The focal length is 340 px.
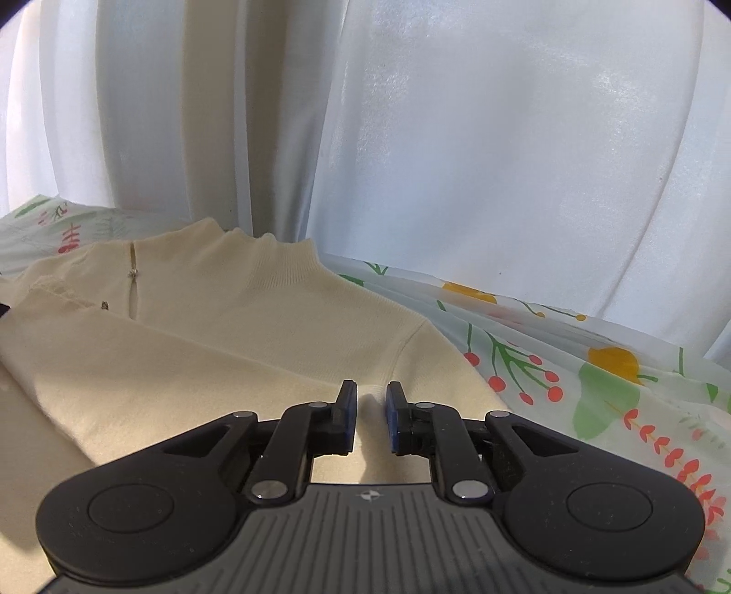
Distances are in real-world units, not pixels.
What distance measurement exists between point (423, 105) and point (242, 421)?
0.874 ft

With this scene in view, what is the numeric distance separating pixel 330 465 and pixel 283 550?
11.1 centimetres

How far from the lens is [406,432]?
9.0 centimetres

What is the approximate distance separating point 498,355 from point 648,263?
199 millimetres

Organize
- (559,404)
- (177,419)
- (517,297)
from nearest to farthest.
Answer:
(177,419)
(559,404)
(517,297)

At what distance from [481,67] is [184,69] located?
271 mm

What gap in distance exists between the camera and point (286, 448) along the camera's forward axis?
0.233 feet

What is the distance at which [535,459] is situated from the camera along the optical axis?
0.201 feet

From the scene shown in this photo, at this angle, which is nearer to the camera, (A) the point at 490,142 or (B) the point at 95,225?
(A) the point at 490,142

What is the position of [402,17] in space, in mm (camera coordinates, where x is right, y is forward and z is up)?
(26, 194, 230)

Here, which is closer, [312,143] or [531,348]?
[531,348]

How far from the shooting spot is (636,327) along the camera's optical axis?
0.288 m

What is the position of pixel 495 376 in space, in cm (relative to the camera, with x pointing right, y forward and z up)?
(8.3, 21.0, -4.4)

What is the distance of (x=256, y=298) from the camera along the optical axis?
24.4 centimetres

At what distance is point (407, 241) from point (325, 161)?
0.369 ft

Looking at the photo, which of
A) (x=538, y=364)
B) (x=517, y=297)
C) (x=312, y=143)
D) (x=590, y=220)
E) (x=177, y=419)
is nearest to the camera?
(x=177, y=419)

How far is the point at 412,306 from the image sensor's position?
0.837 ft

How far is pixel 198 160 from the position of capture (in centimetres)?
30.8

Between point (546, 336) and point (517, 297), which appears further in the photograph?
point (517, 297)

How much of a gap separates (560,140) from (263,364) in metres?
0.282

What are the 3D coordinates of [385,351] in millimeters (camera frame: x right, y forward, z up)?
(11, 216, -27)

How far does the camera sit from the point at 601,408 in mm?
190

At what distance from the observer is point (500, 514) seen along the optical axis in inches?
1.94
